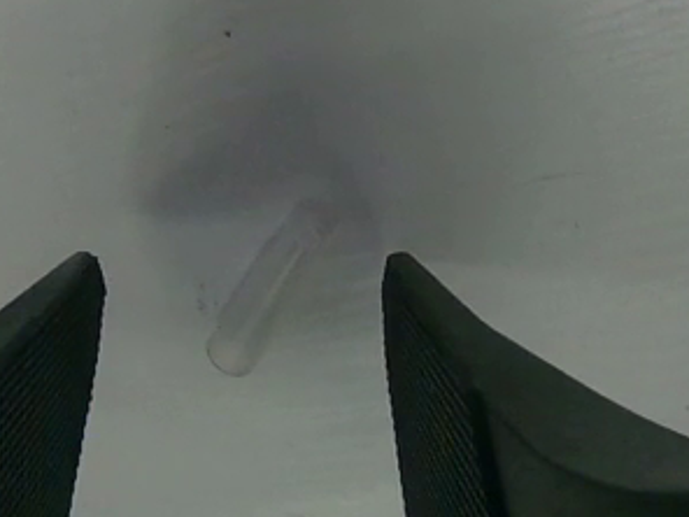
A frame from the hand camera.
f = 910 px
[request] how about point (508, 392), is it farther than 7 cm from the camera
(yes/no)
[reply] Yes.
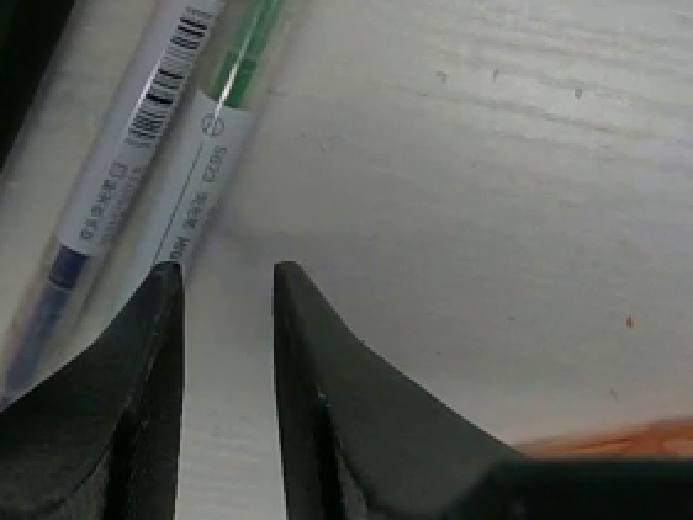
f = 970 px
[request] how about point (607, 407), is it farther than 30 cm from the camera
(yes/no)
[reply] No.
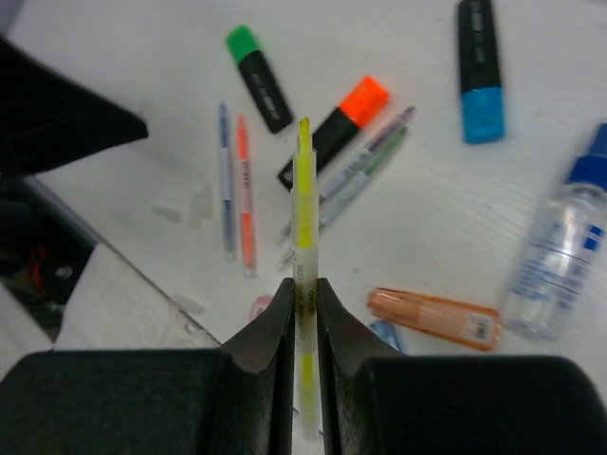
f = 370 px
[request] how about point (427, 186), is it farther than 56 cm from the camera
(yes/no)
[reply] No.
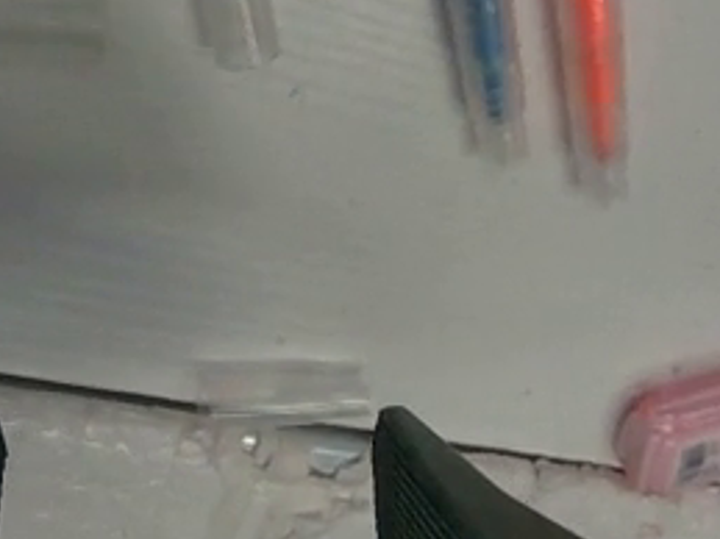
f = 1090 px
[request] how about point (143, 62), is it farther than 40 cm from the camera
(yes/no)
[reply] No.
